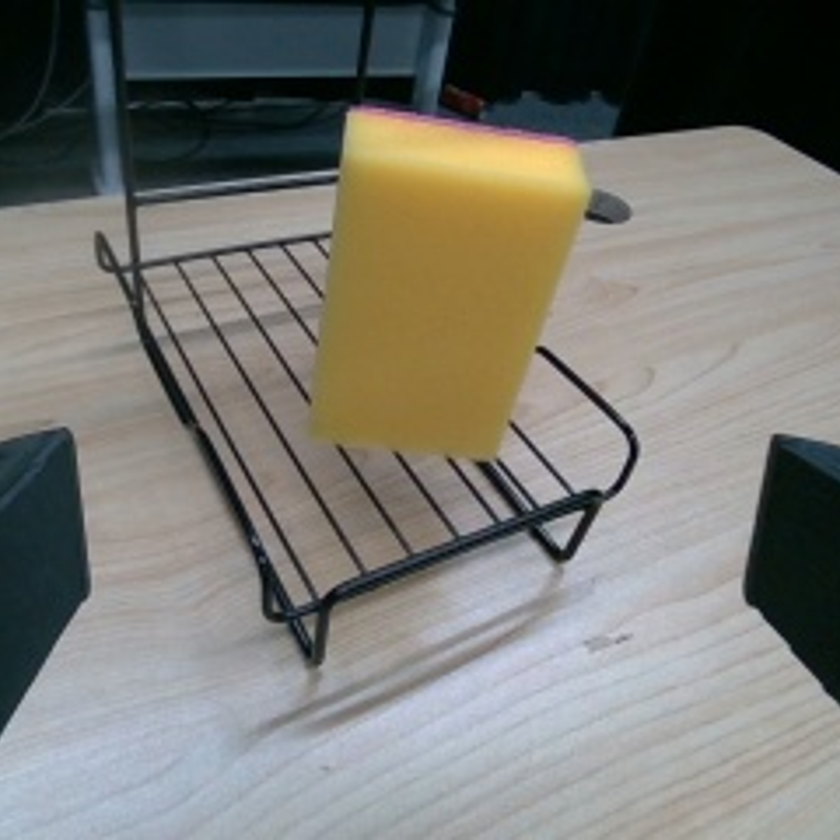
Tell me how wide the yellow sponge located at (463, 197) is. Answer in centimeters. The yellow sponge located at (463, 197) measures 6.5 centimetres across.
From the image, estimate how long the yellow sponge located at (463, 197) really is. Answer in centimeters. The estimate for the length of the yellow sponge located at (463, 197) is 10.8 centimetres.
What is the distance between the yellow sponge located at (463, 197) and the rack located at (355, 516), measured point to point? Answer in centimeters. Measured in 3D, the distance from the yellow sponge located at (463, 197) to the rack located at (355, 516) is 13.7 centimetres.
